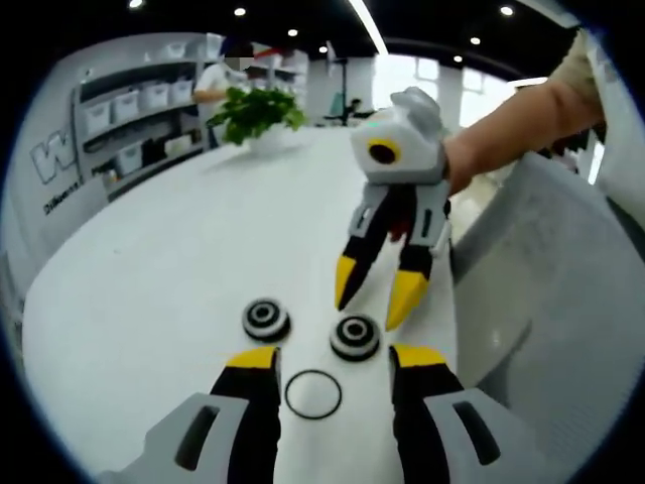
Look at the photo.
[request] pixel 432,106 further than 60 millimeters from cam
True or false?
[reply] true
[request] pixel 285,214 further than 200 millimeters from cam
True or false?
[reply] true
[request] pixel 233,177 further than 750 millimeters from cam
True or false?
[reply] false
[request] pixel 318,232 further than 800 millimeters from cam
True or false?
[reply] false
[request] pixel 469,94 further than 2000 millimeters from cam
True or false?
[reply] true
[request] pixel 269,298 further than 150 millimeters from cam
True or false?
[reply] true
